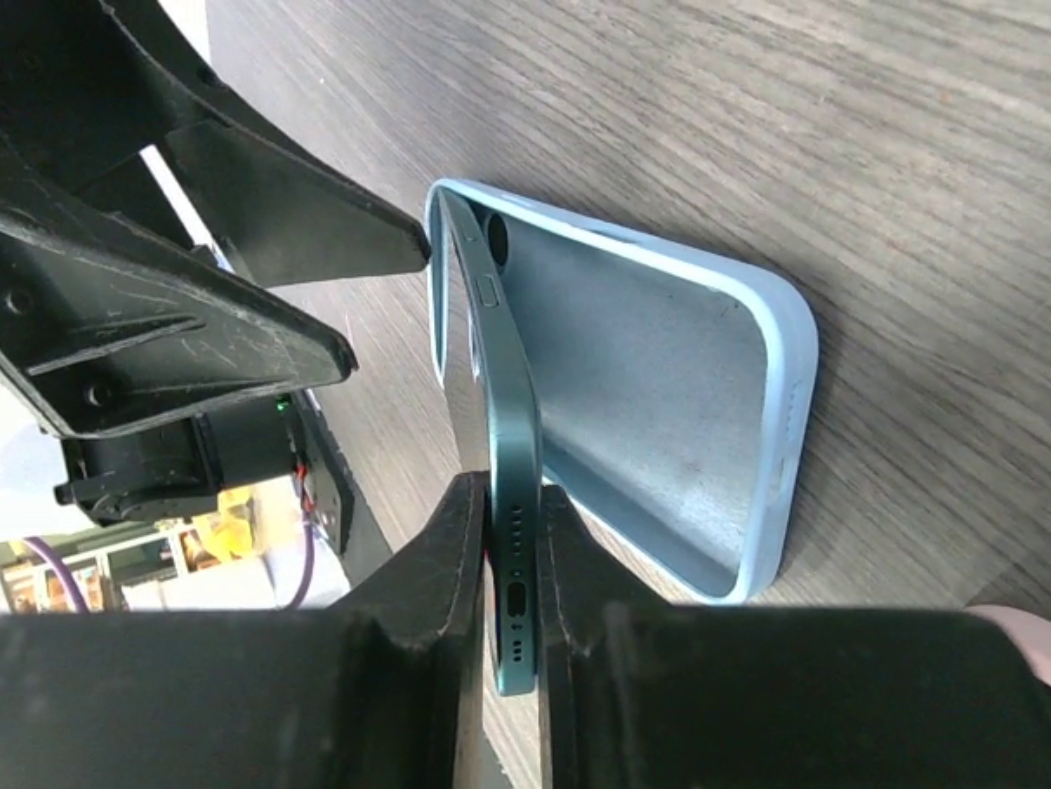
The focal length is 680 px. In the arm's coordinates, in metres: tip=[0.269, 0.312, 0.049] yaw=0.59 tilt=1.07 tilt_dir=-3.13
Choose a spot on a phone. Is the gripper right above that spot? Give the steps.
Phone: at (495, 412)
Where the gripper would land: (650, 456)
Gap right in the image: about 0.027 m (measured parallel to the ground, though from here the point appears left of the landing spot)
Gap up in the image: about 0.033 m
Image right, in the arm's axes = (cos(yaw), sin(yaw)) = (cos(0.59), sin(0.59)) = (0.831, 0.556)
Image up, in the arm's axes = (-sin(yaw), cos(yaw)) = (-0.556, 0.831)
Move = gap right * image right + gap up * image up = 0.027 * (0.831, 0.556) + 0.033 * (-0.556, 0.831) = (0.004, 0.042) m
New position = tip + move = (0.269, 0.312) + (0.004, 0.042) = (0.273, 0.354) m
Distance to move = sqrt(0.004^2 + 0.042^2) = 0.042 m
Lined up (within 0.02 m)? 0.042 >= 0.02, so no
